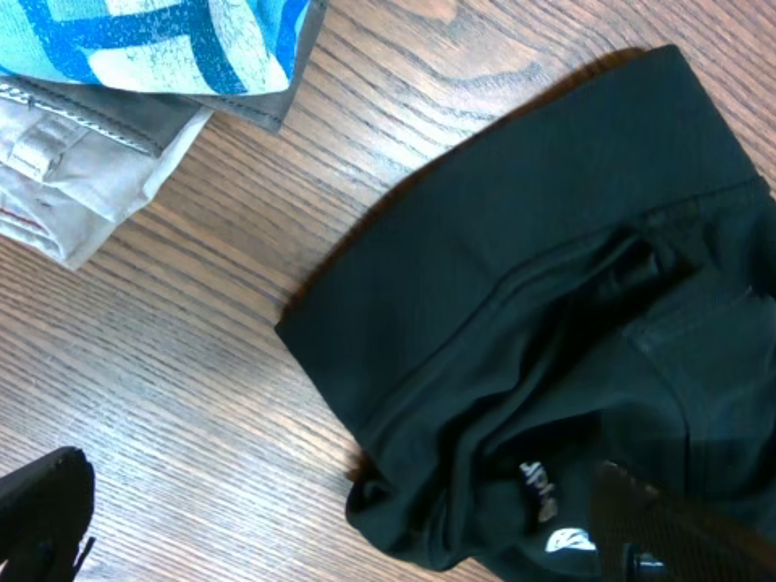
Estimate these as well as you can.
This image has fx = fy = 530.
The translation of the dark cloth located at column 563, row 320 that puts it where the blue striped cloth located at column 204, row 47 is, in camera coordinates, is 12.0 centimetres left, 6.5 centimetres up and 9.8 centimetres back.
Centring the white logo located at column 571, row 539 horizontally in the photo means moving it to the left.
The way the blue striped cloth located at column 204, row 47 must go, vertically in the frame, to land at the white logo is down.
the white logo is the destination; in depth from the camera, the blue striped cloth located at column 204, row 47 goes farther
